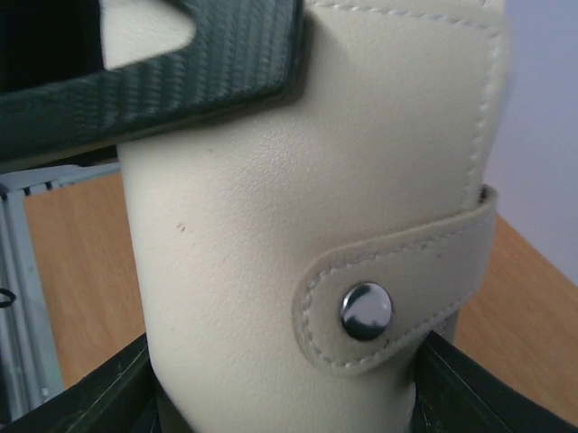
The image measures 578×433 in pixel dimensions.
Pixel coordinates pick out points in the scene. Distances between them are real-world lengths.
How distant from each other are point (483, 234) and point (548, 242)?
639 millimetres

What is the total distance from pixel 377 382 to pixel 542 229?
64.9cm

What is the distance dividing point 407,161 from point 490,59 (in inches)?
0.91

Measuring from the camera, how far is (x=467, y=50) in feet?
0.198

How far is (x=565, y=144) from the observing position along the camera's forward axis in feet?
1.683

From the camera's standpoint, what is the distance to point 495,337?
48.6 centimetres

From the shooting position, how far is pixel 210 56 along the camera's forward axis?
0.051 metres

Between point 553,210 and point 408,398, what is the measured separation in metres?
0.619

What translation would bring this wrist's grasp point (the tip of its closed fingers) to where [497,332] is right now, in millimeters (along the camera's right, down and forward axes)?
(294, 132, 397)

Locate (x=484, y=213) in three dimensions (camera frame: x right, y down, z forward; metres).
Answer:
(0.040, 0.000, 0.071)

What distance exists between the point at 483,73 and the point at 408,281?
40mm

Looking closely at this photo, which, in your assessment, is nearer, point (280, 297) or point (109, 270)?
point (280, 297)

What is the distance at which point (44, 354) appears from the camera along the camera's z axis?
39.3cm

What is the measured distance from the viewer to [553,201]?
0.552m

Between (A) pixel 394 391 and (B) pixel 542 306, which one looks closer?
(A) pixel 394 391

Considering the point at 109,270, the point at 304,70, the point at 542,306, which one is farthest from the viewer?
the point at 542,306

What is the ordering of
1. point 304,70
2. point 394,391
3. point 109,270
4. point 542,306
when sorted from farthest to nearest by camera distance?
point 542,306 > point 109,270 > point 394,391 > point 304,70

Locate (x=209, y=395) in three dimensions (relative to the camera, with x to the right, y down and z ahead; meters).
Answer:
(-0.015, 0.036, 0.070)

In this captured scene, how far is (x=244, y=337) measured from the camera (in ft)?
0.213

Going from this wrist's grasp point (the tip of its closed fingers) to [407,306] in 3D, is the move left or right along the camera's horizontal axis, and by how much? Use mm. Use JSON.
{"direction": "right", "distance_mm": 23}

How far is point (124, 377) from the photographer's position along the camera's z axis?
0.208 ft

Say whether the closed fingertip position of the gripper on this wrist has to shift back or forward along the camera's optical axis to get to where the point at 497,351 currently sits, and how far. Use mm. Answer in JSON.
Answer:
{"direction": "forward", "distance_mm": 379}

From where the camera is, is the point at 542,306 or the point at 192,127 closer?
the point at 192,127

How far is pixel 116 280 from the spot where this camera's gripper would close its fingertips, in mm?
426

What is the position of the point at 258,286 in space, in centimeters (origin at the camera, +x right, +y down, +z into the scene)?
(-0.5, 1.3, 6.2)

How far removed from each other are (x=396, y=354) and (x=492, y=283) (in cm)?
55.8

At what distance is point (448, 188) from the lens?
0.218ft
